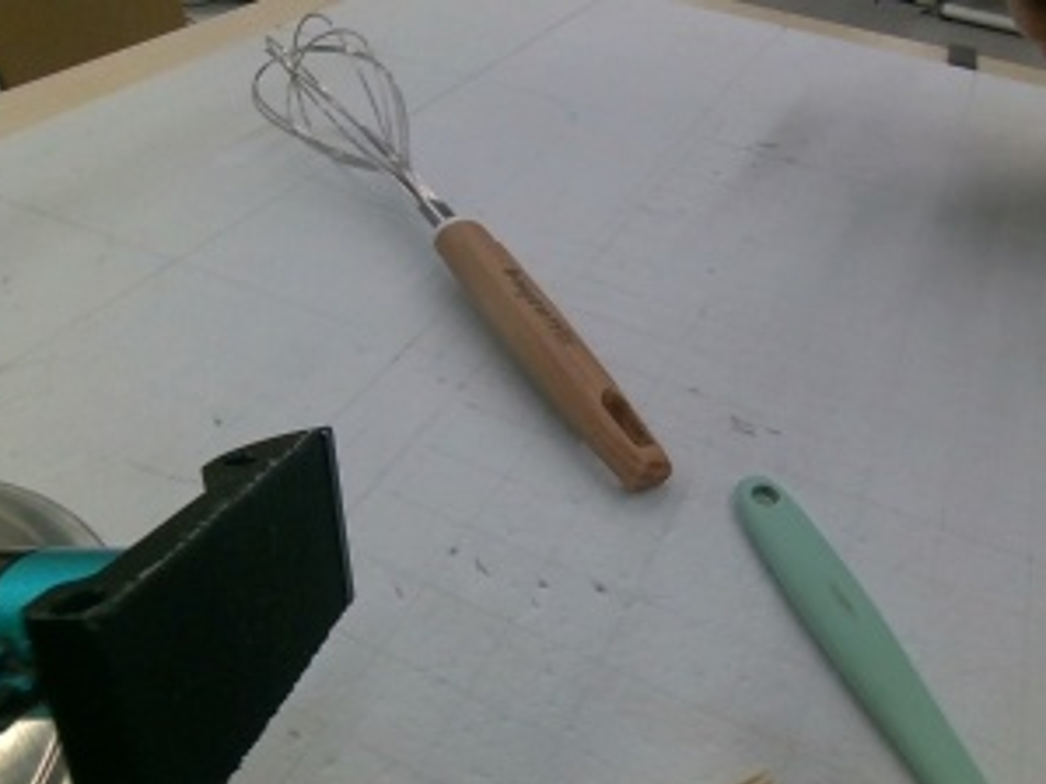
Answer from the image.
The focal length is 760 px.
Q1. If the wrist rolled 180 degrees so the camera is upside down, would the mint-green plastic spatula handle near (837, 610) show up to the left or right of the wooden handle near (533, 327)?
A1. Left

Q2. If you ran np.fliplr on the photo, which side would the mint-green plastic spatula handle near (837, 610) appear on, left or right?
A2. Left

